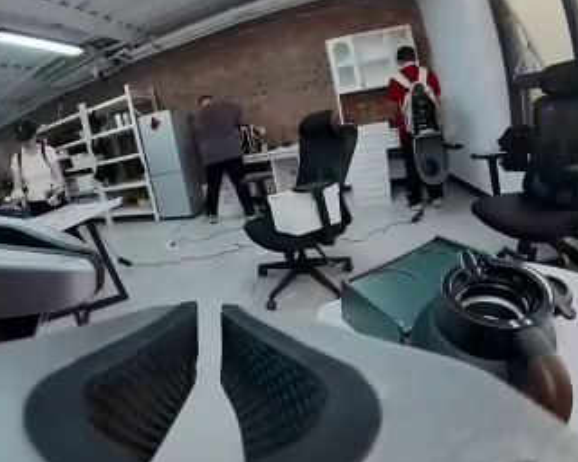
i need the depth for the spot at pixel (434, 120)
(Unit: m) around 2.31 m
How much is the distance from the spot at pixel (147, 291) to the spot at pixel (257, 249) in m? around 0.99 m
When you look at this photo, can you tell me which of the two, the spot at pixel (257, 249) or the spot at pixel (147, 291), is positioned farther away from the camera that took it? the spot at pixel (257, 249)
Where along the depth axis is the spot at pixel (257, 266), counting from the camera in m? around 2.18 m
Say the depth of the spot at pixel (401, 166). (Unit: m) around 3.16 m
